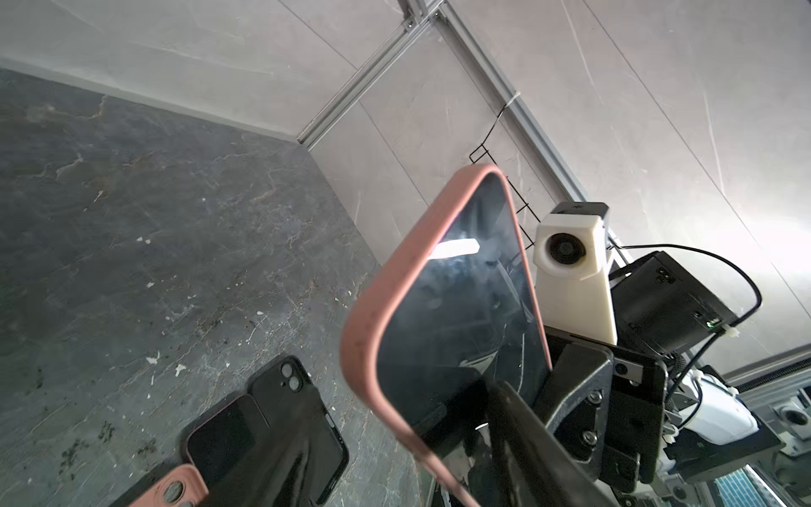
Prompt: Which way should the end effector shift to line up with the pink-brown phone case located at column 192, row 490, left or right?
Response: Left

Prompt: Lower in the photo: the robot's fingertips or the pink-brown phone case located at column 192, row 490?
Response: The pink-brown phone case located at column 192, row 490

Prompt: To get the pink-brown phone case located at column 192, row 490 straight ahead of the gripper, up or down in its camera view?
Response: Down

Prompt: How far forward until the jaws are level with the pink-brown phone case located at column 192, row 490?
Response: 6.2 cm

